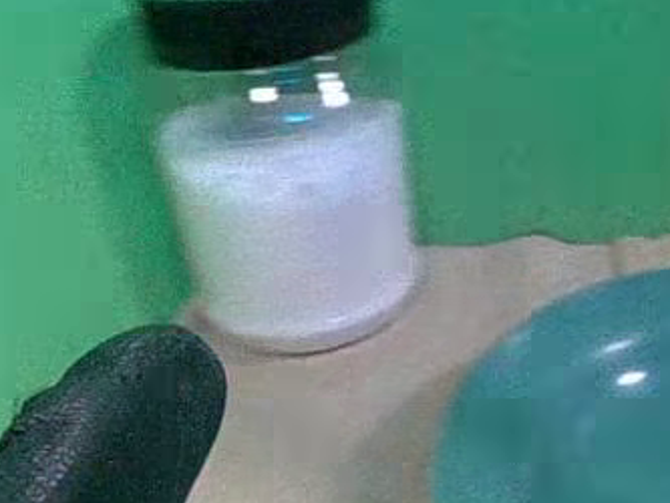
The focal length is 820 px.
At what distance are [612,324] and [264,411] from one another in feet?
0.49

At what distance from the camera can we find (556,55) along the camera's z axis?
1.256 ft

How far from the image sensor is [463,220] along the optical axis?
43.6 cm

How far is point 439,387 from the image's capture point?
0.34 metres

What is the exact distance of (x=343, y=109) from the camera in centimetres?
33.7

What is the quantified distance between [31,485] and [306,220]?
28.6 cm

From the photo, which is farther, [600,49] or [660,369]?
[600,49]

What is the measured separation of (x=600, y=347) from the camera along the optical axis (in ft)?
1.03

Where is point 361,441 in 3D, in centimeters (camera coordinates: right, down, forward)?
(1.1, 7.5, 32.0)

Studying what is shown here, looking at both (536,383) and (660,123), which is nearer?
(536,383)

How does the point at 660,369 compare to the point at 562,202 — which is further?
the point at 562,202

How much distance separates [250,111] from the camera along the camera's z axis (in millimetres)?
334

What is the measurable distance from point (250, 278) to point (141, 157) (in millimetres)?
71

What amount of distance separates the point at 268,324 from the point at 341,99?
109 millimetres

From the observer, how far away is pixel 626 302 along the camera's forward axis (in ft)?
1.07

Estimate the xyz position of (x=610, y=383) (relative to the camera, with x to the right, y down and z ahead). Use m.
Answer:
(0.106, 0.050, 0.303)

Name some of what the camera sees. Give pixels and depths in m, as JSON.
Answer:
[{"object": "jar", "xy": [284, 159], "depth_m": 0.340}]

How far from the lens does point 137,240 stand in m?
0.37
